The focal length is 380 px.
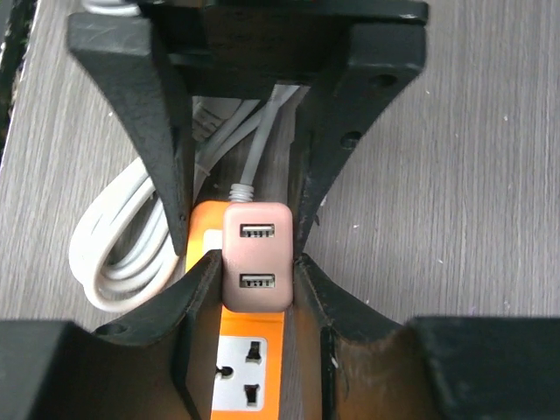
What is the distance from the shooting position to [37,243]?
21.1 cm

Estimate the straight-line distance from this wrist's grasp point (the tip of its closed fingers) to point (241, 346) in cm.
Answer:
4.6

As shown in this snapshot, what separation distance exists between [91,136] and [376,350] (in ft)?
0.74

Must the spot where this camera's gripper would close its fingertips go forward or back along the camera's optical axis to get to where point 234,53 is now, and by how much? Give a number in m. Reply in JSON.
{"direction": "back", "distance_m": 0.026}

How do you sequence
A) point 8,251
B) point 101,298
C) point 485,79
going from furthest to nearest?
point 485,79
point 8,251
point 101,298

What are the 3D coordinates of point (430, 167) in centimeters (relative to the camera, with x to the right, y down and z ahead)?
(9.3, -2.6, 23.8)

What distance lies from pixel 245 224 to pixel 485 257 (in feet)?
0.56

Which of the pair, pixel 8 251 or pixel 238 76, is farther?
pixel 8 251

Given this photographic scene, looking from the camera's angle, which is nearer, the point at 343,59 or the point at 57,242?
the point at 343,59

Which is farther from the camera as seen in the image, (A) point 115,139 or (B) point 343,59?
(A) point 115,139

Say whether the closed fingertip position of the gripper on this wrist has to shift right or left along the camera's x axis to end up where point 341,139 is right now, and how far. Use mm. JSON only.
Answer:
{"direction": "right", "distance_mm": 32}

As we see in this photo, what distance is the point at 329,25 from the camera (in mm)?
103

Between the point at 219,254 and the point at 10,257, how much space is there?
15.0 centimetres

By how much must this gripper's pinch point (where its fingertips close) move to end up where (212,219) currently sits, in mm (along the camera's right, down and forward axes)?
(-22, -16, 25)

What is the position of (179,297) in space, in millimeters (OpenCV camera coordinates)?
(-26, 22, 96)

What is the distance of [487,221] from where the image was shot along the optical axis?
23.7cm

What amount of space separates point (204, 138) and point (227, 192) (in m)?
0.03

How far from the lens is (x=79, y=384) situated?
42 millimetres

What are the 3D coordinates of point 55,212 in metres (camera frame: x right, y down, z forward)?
(-0.131, 0.001, 0.214)

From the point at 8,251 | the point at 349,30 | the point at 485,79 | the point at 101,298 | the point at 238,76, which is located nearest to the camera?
the point at 349,30

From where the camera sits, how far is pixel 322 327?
0.08 metres

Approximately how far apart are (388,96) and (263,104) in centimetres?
12.8

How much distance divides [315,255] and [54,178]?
160mm

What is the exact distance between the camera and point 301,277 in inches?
4.62

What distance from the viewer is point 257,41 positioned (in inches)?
4.47

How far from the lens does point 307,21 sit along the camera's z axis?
0.331ft

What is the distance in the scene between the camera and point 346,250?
0.745 ft
